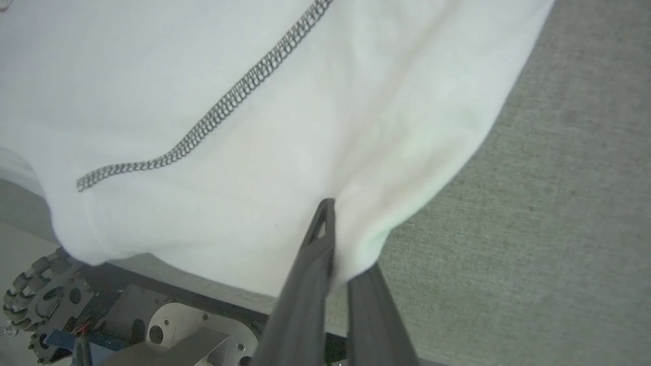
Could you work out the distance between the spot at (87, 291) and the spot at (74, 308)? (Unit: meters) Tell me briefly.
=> The estimated distance from the spot at (74, 308) to the spot at (87, 291) is 0.033 meters.
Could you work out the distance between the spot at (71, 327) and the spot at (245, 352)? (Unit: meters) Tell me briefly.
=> The estimated distance from the spot at (245, 352) to the spot at (71, 327) is 0.277 meters.
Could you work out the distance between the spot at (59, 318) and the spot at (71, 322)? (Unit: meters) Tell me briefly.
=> The estimated distance from the spot at (71, 322) to the spot at (59, 318) is 0.020 meters.
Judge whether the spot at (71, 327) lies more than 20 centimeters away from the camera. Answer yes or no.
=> Yes
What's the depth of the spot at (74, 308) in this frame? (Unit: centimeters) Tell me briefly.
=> The spot at (74, 308) appears at a camera distance of 34.4 centimeters.
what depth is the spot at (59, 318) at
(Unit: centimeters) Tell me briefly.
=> The distance between the lens and the spot at (59, 318) is 34.4 centimeters.
